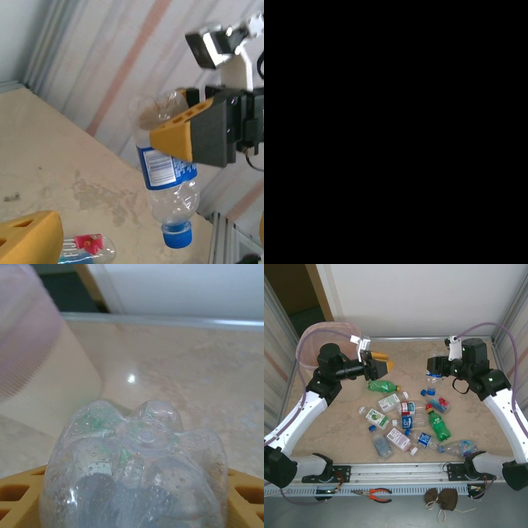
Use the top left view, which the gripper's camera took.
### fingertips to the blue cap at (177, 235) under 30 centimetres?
yes

